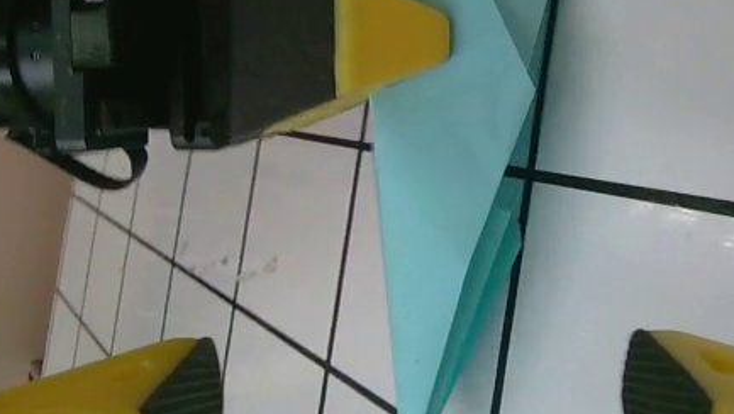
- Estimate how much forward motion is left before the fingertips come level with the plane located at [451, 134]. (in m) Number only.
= 0.115
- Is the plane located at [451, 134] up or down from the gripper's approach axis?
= down
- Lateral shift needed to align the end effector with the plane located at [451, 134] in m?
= 0.011 right
